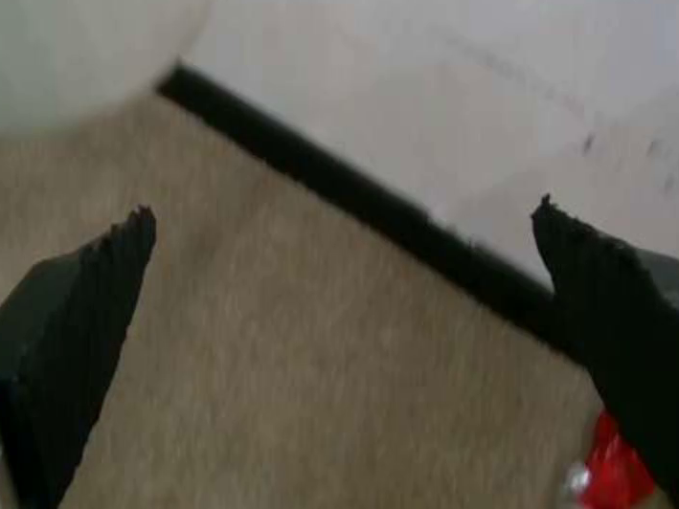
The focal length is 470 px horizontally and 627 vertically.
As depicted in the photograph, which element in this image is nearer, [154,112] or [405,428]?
[405,428]

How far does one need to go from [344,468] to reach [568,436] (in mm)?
218

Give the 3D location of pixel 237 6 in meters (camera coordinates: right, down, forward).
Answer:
(-0.123, -0.223, 0.541)

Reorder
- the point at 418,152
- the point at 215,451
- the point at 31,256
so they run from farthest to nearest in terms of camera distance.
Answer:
the point at 418,152 > the point at 31,256 > the point at 215,451

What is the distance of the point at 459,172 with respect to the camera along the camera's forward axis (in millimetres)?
515

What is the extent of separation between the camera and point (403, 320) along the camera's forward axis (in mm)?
487

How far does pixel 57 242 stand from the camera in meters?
0.45

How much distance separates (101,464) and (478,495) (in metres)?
0.30

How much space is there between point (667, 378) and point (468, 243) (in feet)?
1.53

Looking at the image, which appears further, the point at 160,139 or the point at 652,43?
the point at 160,139

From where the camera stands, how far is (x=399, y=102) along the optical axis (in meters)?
0.51

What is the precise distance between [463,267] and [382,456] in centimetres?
20.7

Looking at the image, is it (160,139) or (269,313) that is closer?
(269,313)

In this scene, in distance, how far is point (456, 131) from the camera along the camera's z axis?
1.620 feet

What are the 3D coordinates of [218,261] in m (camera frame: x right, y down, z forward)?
(-0.126, 0.005, 0.477)

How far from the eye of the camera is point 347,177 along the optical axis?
1.903 feet

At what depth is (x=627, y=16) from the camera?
1.249 ft

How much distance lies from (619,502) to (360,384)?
230 millimetres

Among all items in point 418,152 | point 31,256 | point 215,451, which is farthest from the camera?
point 418,152

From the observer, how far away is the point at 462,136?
49.4cm

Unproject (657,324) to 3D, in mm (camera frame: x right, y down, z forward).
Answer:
(59, 10, 92)

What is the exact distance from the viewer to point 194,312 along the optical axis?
439mm

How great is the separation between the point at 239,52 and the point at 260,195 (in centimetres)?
14.7
